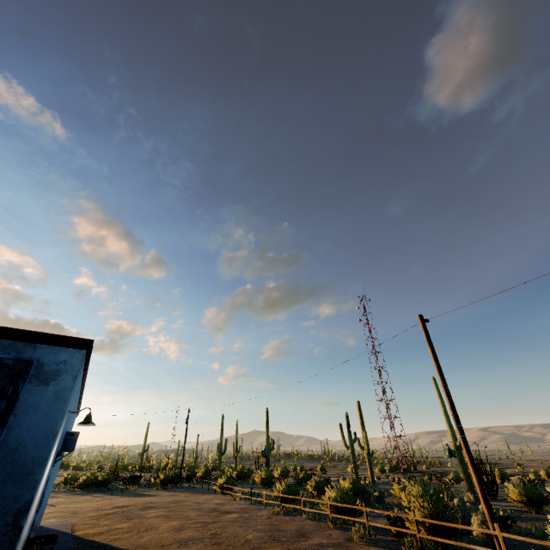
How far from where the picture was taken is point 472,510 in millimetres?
18844

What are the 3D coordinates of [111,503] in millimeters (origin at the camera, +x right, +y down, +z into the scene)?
(-12306, 17151, 20672)

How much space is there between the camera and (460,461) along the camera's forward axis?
86.3 feet

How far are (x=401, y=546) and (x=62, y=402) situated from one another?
11.4 metres

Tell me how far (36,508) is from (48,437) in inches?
126

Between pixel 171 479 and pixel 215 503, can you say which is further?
pixel 171 479

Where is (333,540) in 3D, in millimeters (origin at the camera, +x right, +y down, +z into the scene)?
(2261, 10183, 10562)

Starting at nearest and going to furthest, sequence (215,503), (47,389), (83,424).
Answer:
(47,389) → (83,424) → (215,503)

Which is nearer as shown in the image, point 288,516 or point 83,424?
point 83,424

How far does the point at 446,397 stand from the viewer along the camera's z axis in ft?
32.4

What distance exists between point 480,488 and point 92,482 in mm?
38387

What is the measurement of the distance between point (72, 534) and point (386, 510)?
18.5 meters

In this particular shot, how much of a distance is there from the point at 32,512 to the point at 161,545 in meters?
5.89

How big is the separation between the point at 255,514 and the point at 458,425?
44.1 ft

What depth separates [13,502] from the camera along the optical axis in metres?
5.11

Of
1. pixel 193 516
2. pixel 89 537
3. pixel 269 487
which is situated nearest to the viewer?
pixel 89 537

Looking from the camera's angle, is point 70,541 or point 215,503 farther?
point 215,503

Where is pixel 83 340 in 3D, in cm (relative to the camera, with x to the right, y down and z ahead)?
(-477, 164, 686)

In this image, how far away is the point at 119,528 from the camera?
1246cm

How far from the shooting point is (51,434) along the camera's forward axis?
5.82 metres

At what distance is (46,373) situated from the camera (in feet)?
20.5

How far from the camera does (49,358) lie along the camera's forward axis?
21.0ft

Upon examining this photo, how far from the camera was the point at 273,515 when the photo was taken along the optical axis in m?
16.0
